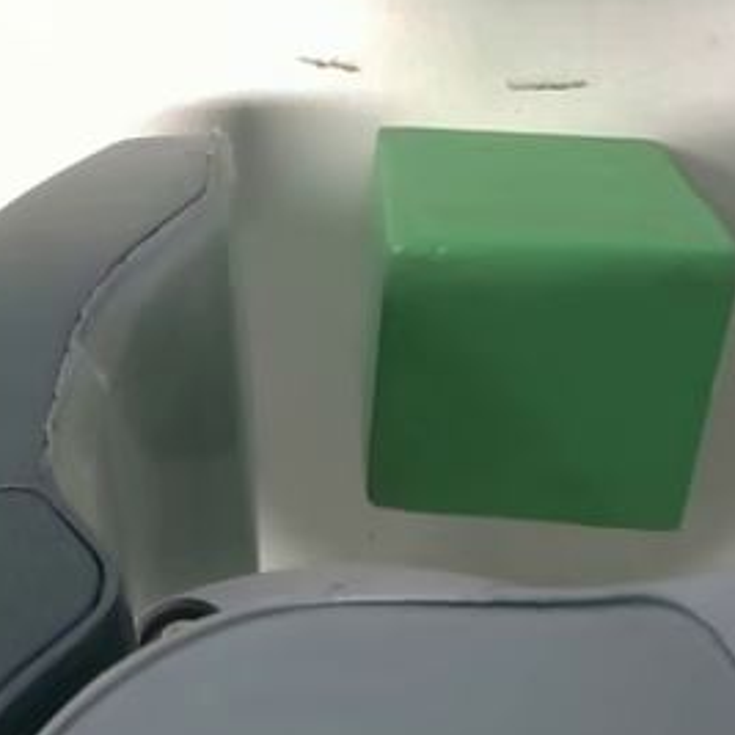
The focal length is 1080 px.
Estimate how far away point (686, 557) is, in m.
0.176
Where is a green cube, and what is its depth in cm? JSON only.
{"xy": [554, 268], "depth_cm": 11.5}
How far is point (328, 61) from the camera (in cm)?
14.7
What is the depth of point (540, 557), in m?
0.178
